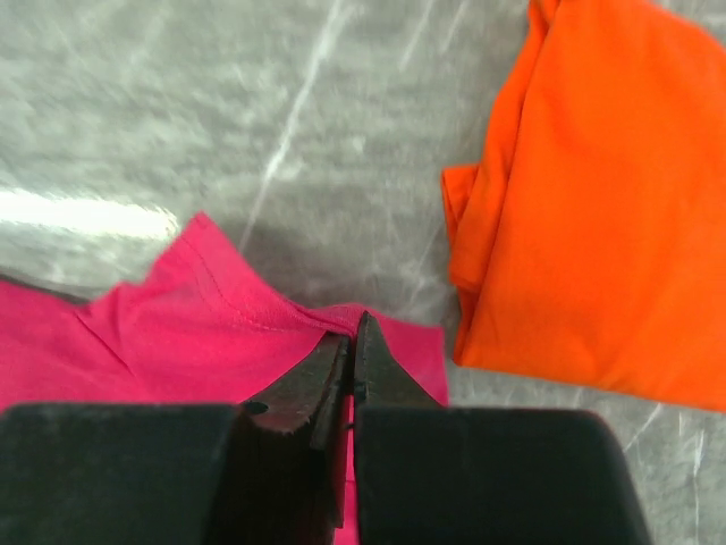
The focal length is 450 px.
Point (9, 250) appears at a camera distance of 204 mm.
The depth of point (538, 49) is 224 mm.
From where the picture was taken, point (477, 293) is about 240 mm away.
The segment joining point (9, 250) and point (538, 49) has a length of 273 mm.
From where the picture was taken, point (43, 106) is about 202 mm away.
Measured from the camera, point (651, 24) is 228 mm away.
